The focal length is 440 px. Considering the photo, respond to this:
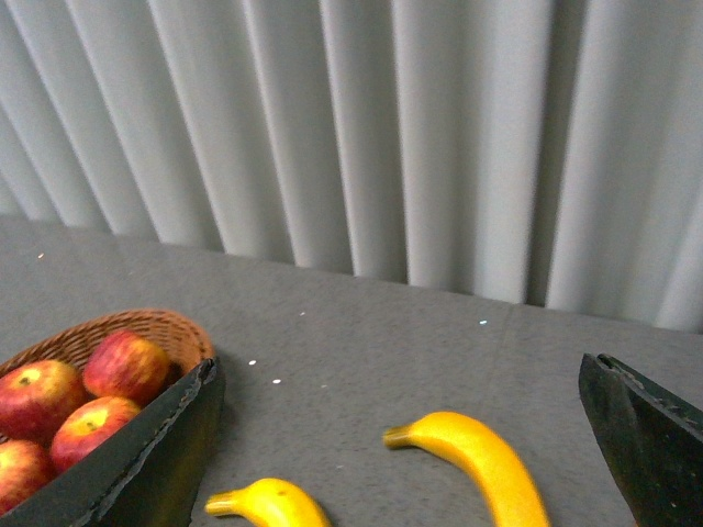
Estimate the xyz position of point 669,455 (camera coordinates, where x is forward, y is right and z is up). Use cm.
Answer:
(7.4, 5.4, -3.2)

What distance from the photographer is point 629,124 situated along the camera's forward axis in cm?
41.6

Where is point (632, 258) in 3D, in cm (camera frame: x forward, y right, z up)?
(48.9, 31.5, 1.1)

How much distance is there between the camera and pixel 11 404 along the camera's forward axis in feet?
1.242

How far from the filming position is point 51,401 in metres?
0.388

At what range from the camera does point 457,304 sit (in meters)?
0.548

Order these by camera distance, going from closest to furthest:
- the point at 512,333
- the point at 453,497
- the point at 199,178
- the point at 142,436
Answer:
the point at 142,436, the point at 453,497, the point at 512,333, the point at 199,178

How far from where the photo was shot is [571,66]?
0.404 meters

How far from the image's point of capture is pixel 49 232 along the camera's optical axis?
0.903 meters

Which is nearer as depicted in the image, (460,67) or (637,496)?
(637,496)

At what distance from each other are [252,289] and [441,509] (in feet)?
1.305

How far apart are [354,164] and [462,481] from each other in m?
0.366

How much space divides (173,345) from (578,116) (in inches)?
18.31

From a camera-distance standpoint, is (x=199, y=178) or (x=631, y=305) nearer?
(x=631, y=305)

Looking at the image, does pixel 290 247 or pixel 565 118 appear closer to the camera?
pixel 565 118

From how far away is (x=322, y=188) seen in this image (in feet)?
1.969

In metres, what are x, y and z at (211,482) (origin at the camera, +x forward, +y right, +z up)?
(0.369, -0.120, -0.182)

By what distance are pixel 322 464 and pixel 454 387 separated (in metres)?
0.149

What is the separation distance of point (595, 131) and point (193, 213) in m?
0.590

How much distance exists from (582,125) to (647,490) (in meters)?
0.408

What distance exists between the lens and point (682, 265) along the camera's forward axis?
0.439 metres

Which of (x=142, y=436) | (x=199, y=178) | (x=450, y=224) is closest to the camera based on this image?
(x=142, y=436)

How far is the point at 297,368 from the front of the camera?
1.573 feet
